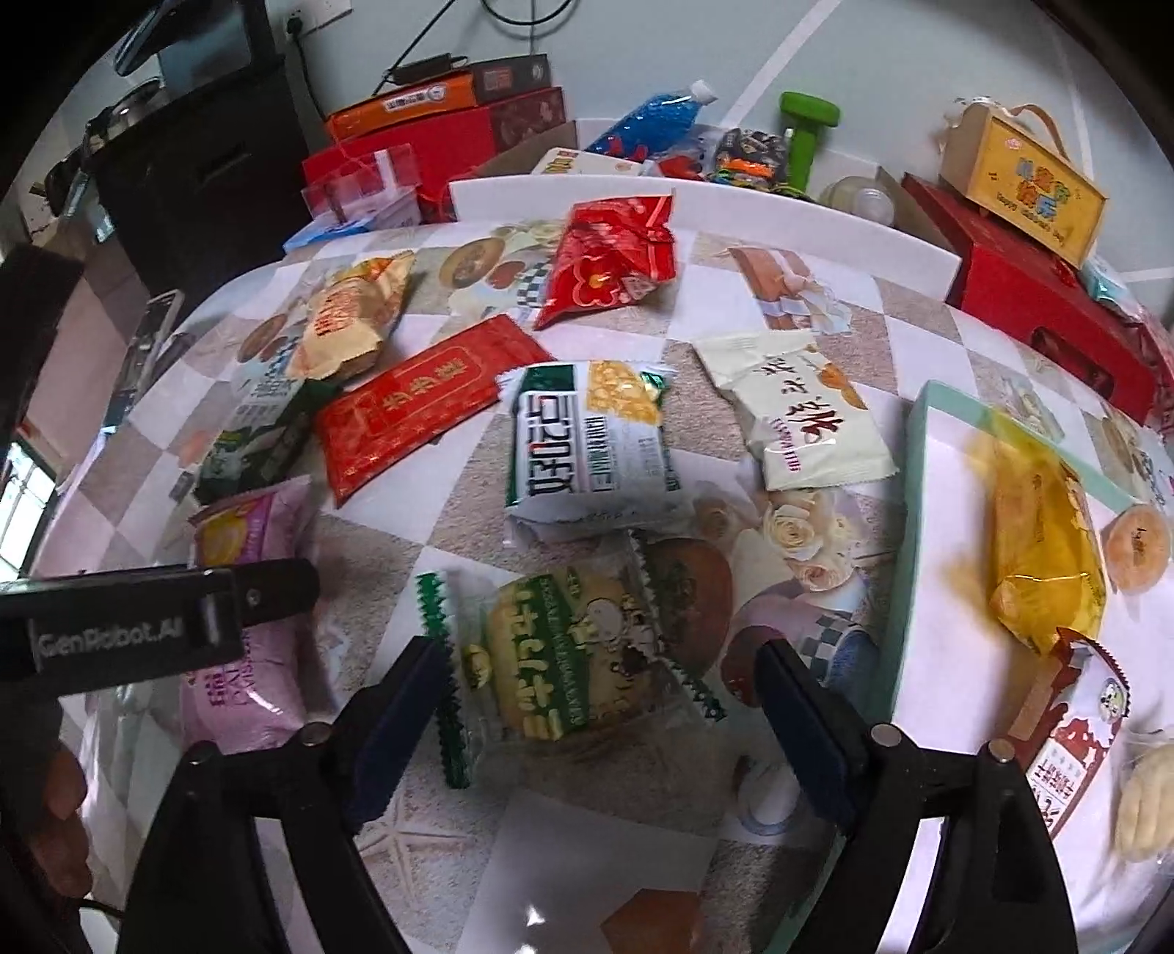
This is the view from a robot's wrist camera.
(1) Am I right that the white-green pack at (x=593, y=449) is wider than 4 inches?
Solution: no
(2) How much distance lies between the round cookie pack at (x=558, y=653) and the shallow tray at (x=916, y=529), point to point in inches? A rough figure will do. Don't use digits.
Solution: five inches
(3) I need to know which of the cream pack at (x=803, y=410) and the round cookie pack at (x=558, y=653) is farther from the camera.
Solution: the cream pack
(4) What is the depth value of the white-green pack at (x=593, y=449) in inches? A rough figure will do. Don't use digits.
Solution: six inches
